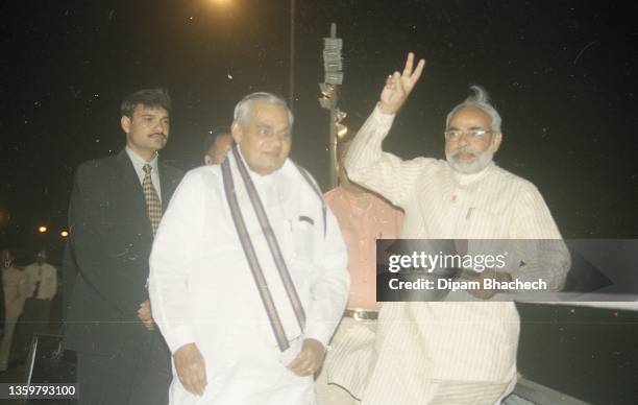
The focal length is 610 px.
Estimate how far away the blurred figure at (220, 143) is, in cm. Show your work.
Opposite edges: (223, 127), (214, 164)
Physical size ≈ 28.3 cm
Size in the image = √((223 - 214)² + (164 - 127)²) = 38 px
Distance from the camera = focal length · physical size / size in the image = 610 · 28.3 / 38 = 454.3 cm
